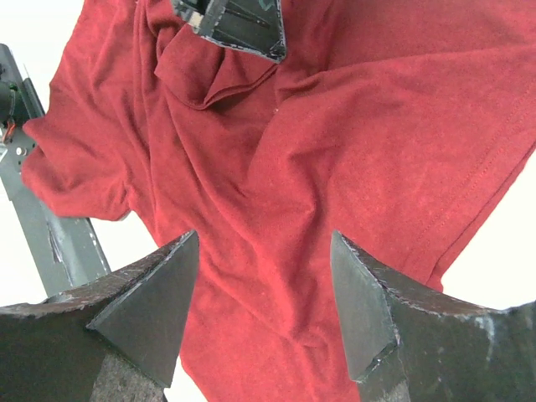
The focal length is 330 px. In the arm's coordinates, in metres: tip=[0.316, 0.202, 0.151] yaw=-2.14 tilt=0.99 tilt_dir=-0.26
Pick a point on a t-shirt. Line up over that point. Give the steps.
T-shirt: pixel (335, 126)
Spot straight below the gripper: (340, 228)
Offset right in the image ~ 0.000 m
Offset up in the image ~ 0.083 m
Image right, in the arm's axes = (cos(yaw), sin(yaw)) = (cos(-2.14), sin(-2.14)) = (-0.539, -0.842)
Image up, in the arm's axes = (-sin(yaw), cos(yaw)) = (0.842, -0.539)
Move = offset right * image right + offset up * image up = 0.000 * (-0.539, -0.842) + 0.083 * (0.842, -0.539) = (0.070, -0.045) m
New position = tip + move = (0.316, 0.202) + (0.070, -0.045) = (0.386, 0.157) m
Length of the move = sqrt(0.070**2 + (-0.045)**2) = 0.083 m
Already lined up (within 0.02 m)? 0.083 >= 0.02, so no
